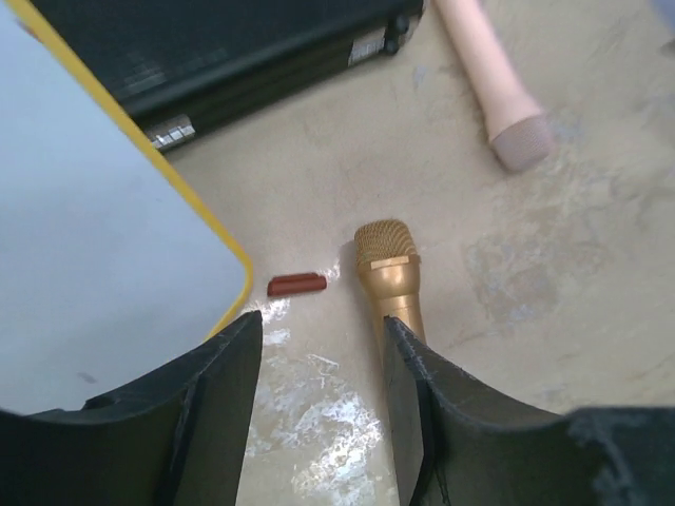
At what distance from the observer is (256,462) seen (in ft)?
0.892

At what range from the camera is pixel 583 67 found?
0.423 metres

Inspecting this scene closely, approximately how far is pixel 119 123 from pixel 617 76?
0.483 m

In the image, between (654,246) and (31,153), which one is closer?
(31,153)

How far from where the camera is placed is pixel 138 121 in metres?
0.253

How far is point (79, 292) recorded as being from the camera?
18.6 cm

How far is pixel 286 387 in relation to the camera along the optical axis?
11.29 inches

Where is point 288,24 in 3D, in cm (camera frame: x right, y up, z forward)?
(-3.9, 16.3, 28.7)

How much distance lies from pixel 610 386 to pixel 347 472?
23.2 cm

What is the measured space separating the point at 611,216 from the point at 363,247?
26.1 cm

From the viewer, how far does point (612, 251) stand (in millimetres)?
375

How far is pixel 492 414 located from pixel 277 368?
23.8 cm

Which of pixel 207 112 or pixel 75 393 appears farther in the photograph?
pixel 207 112

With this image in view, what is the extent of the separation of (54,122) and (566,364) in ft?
1.227

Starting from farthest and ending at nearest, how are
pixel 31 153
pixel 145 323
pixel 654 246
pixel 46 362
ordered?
pixel 654 246 → pixel 145 323 → pixel 46 362 → pixel 31 153

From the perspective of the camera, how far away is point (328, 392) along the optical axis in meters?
0.292

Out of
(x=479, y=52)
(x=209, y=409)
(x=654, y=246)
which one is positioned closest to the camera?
(x=209, y=409)

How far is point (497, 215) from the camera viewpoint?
35.7 cm

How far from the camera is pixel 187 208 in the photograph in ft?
0.705

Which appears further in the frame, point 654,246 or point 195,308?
point 654,246

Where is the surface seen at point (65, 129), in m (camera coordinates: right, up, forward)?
(-0.108, 0.050, 0.158)

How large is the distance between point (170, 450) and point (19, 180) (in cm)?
13.9

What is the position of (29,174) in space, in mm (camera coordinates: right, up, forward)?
(-120, 31, 154)
